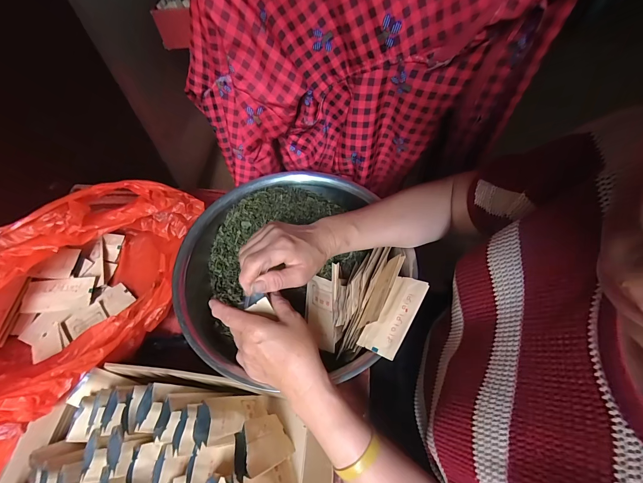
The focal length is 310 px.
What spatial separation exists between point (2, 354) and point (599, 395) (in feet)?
2.341

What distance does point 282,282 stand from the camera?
34.1cm

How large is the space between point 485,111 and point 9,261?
28.39 inches

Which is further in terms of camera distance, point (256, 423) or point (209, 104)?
point (209, 104)

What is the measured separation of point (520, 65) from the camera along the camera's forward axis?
1.366 feet

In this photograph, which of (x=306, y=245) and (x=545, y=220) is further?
(x=306, y=245)

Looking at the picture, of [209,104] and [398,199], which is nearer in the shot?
[398,199]

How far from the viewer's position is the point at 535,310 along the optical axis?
0.260 meters

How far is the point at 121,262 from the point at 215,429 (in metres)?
0.357

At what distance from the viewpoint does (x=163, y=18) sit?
831 millimetres

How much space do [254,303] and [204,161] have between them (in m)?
1.508

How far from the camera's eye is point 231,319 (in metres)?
0.347

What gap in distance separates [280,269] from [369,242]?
130mm

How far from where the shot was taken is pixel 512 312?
0.280 m

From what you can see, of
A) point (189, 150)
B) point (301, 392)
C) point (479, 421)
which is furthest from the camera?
point (189, 150)

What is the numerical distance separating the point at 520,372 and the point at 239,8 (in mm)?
496

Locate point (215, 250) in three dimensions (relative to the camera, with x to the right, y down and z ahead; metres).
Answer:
(-0.173, 0.014, 0.499)

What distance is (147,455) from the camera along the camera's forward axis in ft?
1.097

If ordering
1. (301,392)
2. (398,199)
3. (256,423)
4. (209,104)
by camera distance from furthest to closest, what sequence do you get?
(209,104)
(398,199)
(256,423)
(301,392)

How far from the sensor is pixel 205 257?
50.8 cm

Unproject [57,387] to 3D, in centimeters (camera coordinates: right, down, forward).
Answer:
(-29.0, 16.0, 33.9)

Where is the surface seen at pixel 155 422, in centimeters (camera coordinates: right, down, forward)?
(-18.8, 20.3, 34.7)

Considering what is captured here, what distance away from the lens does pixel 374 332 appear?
38.7cm
